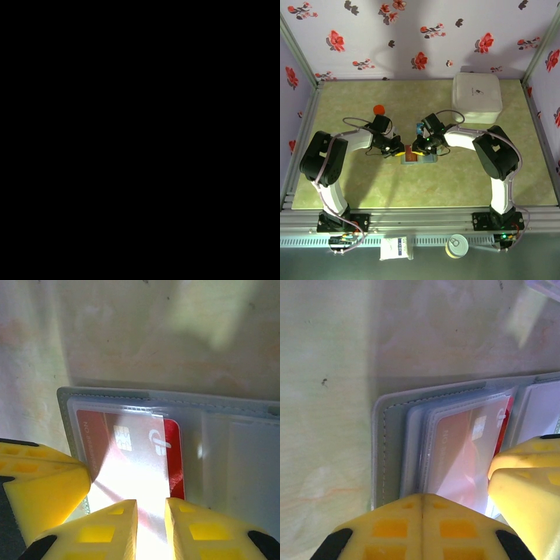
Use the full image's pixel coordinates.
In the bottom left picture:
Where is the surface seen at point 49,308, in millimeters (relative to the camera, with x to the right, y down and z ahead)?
(-45, -56, 115)

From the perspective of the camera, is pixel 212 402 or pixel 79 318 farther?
pixel 79 318

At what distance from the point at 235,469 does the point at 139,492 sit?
48mm

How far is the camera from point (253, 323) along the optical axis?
6.0 cm

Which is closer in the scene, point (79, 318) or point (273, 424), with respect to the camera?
point (273, 424)

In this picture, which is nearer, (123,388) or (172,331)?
(172,331)

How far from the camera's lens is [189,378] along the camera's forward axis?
0.255ft

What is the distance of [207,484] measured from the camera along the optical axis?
0.081 metres

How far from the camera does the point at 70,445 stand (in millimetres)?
131

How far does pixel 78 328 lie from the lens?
10.6cm

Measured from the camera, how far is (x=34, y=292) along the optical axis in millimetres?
119

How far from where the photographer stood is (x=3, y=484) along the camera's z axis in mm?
89

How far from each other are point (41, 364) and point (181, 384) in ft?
0.315

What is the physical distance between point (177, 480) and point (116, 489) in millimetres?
39

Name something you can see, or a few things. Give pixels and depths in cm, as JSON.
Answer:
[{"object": "red credit card", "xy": [106, 437], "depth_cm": 10.4}]

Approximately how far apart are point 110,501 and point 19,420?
116 millimetres

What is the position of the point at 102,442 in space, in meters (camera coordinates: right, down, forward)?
(-0.017, 0.011, 0.107)

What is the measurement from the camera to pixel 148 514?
0.106 meters
